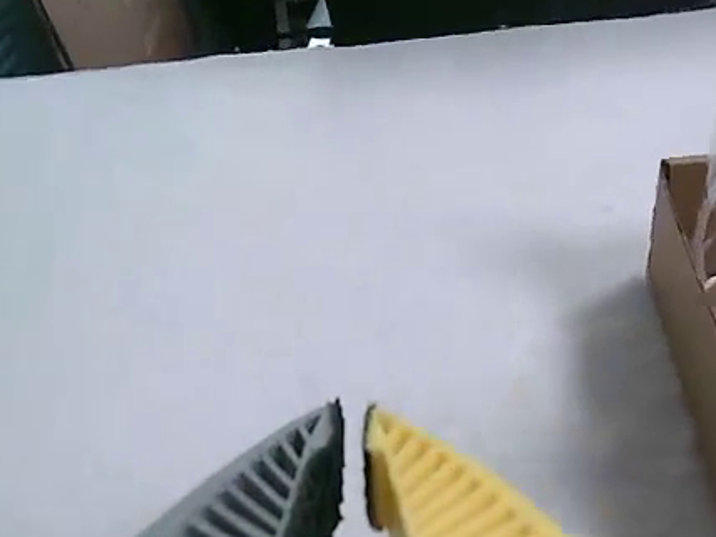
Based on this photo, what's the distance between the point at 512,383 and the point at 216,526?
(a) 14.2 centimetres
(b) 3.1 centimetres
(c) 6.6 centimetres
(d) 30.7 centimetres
a
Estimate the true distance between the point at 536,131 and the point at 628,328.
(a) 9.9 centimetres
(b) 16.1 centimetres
a
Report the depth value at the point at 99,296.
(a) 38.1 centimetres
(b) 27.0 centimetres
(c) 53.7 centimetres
b
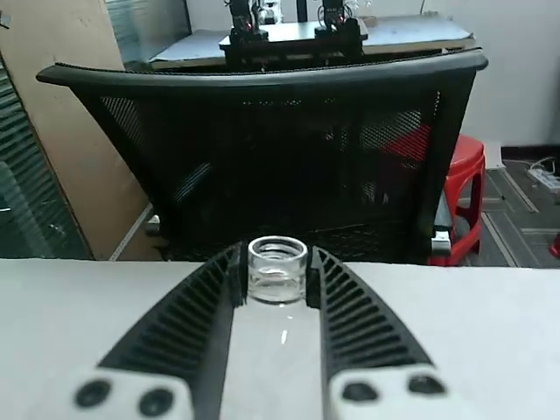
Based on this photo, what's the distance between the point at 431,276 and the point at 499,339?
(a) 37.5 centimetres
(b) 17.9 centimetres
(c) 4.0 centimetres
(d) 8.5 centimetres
d
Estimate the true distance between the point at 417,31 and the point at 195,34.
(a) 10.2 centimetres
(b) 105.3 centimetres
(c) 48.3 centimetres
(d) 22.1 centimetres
b
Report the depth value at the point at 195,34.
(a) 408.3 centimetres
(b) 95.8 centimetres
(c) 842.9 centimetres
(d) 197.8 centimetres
d
